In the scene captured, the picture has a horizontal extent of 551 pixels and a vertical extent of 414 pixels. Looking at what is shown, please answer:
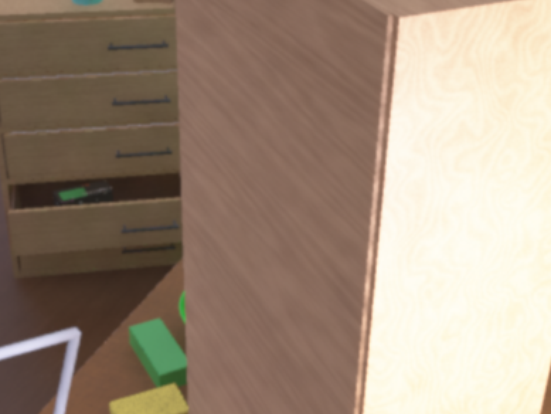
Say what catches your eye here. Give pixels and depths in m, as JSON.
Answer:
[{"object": "block", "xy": [159, 353], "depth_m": 1.331}]

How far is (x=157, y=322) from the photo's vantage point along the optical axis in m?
1.39

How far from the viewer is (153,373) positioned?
131.7 centimetres

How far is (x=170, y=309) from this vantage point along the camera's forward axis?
1470 millimetres

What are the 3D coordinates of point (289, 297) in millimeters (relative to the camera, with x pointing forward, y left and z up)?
(840, -12, -78)

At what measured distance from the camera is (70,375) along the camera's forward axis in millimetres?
1142

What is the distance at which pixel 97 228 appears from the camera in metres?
2.74

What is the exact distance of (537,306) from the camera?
0.79 metres

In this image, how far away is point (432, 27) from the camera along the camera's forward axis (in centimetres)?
60.6

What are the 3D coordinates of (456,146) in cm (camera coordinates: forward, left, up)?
(66.5, -12.6, 4.2)

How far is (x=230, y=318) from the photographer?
1001 mm
